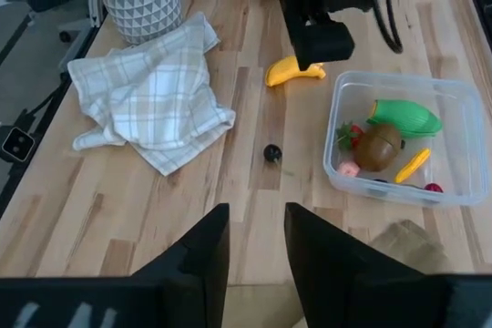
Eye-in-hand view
| tool tip to the tupperware at x=475, y=119 along axis | 10.2 in. |
| range to the dark berry at x=272, y=154 from gripper tips | 12.1 in. |
| end effector lateral offset to the tupperware at x=475, y=119 | 11.2 in to the right. |
